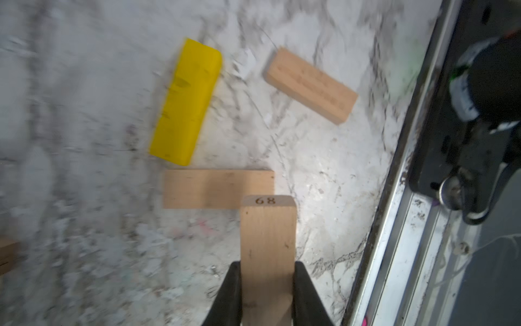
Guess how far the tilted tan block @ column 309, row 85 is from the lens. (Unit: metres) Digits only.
0.151
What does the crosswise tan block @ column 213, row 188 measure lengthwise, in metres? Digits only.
0.089
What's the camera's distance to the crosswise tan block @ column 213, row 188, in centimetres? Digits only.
14.8
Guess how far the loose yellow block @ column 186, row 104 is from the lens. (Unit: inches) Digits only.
5.7
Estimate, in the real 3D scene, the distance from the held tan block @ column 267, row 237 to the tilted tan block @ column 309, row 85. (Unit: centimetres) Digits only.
12.3
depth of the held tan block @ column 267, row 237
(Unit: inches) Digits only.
3.0
